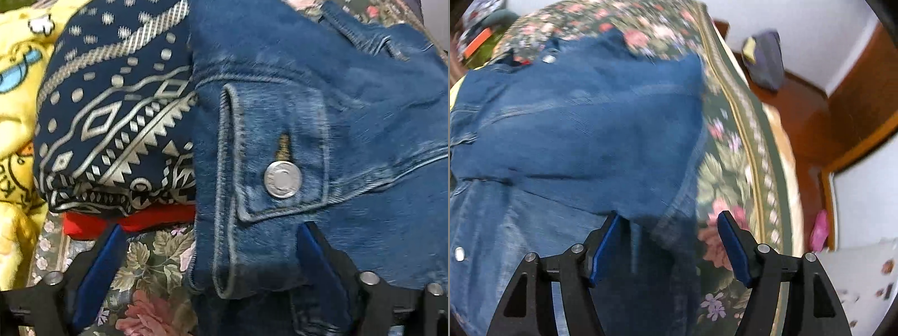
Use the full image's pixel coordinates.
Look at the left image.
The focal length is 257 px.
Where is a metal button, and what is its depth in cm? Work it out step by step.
Location: (282, 178)
Endpoints: (283, 160), (283, 199)
Span in the image = 199 - 160 = 39 px
Physical span ≈ 1.7 cm
Distance from the camera = focal length × physical span / span in the image = 257 × 1.7 / 39 = 11.2 cm
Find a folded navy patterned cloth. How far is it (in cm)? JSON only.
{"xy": [119, 115], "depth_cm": 12.5}
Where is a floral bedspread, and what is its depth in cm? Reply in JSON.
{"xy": [144, 311], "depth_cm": 15.1}
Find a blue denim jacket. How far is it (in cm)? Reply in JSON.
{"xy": [356, 124], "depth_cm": 12.9}
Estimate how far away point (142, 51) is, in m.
0.179
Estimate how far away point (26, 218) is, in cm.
19.4
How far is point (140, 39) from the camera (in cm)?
18.2
